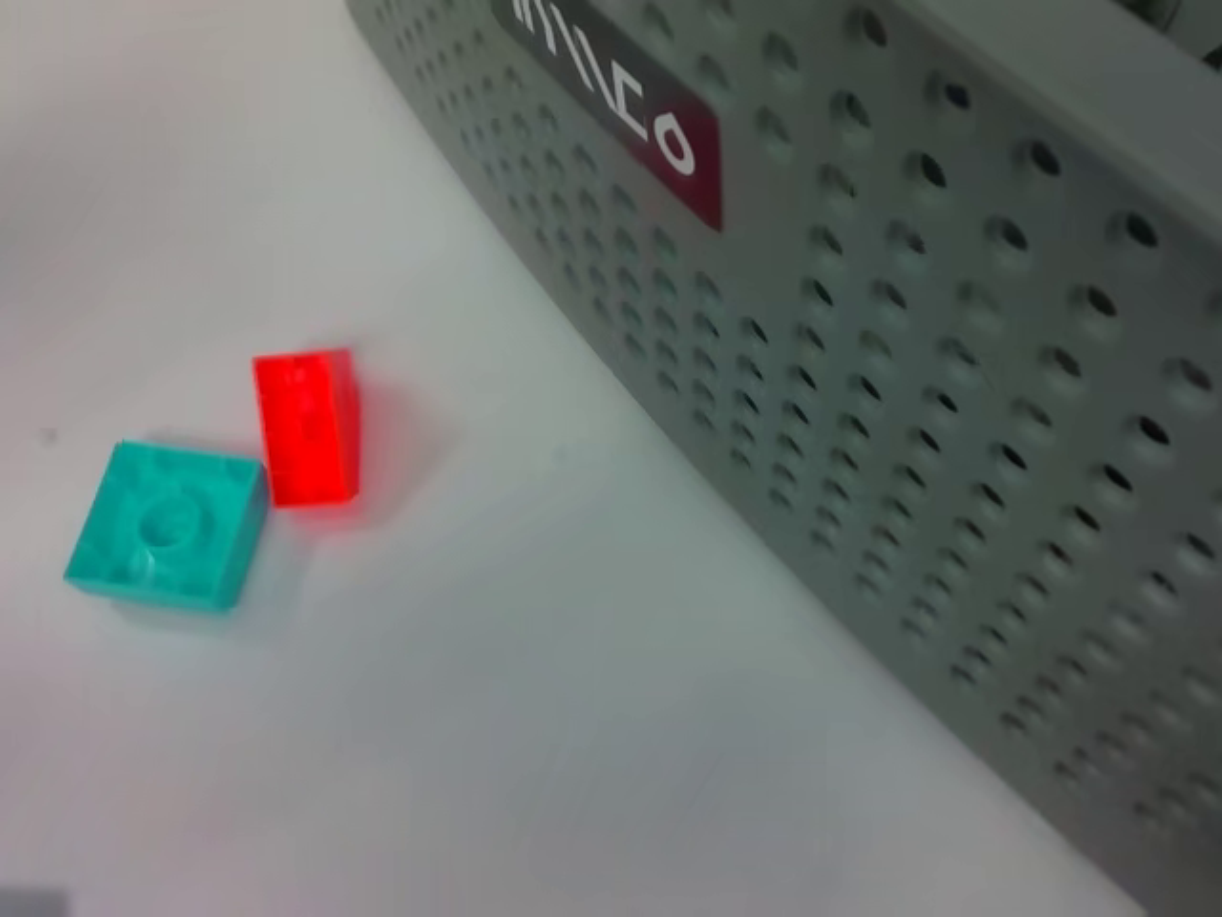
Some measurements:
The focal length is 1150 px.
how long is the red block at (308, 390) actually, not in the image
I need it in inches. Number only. 1.2
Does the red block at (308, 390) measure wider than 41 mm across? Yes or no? no
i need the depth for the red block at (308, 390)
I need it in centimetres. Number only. 23.4
